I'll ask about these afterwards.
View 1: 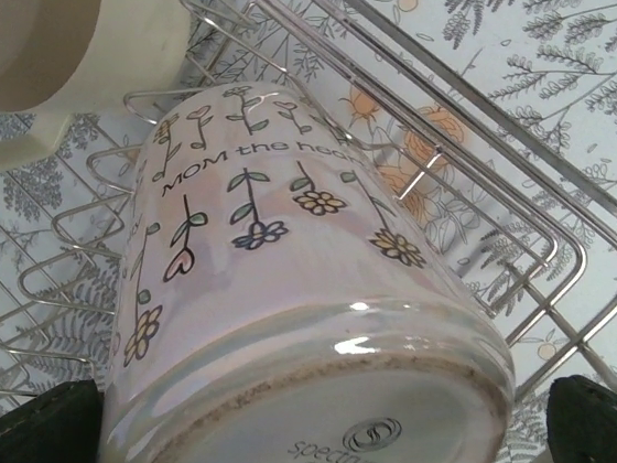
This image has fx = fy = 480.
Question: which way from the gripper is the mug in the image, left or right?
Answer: Left.

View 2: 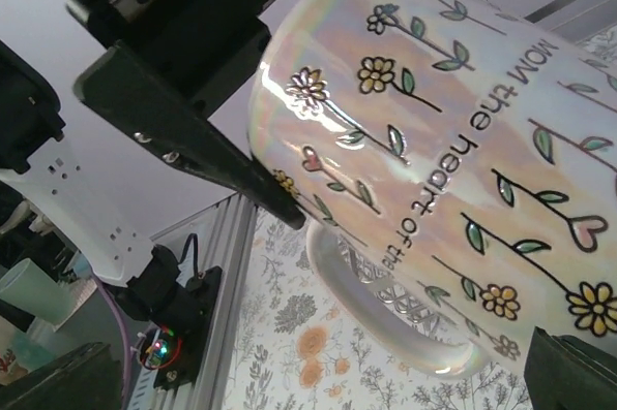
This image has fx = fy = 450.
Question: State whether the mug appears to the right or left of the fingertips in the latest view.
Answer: Right.

